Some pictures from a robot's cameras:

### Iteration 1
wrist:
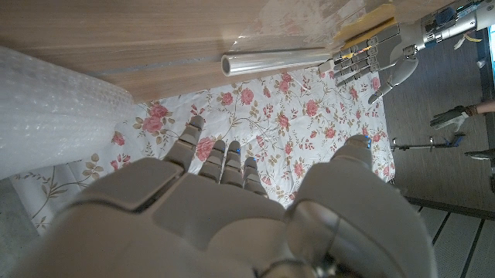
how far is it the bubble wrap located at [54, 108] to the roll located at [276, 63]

45.2 cm

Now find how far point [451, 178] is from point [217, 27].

242.7 cm

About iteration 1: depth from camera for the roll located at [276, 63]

48.9 cm

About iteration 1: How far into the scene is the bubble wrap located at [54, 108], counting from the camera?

19.6 cm


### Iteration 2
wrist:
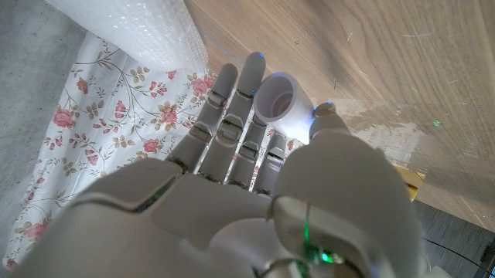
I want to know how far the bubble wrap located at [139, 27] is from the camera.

23.9 cm

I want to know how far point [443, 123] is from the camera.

23.8 cm

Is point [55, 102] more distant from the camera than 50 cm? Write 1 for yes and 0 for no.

1

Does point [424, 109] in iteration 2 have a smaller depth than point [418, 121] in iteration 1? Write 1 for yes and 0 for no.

1


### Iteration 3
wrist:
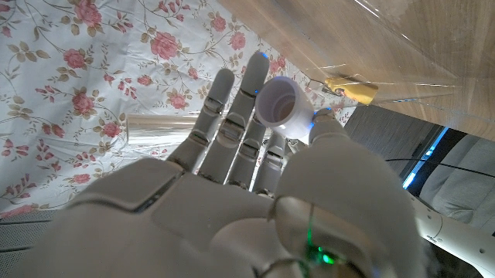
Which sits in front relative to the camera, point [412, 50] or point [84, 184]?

Point [412, 50]

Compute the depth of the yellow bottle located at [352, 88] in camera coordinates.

66.1 cm

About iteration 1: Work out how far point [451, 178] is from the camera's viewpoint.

163.1 cm

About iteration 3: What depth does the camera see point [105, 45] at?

52.1 cm

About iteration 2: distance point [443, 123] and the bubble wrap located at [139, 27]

43.9 cm

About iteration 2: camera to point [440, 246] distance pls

150.8 cm

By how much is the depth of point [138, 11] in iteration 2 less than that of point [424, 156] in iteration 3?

135.9 cm

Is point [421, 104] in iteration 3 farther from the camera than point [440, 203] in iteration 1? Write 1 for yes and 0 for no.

0

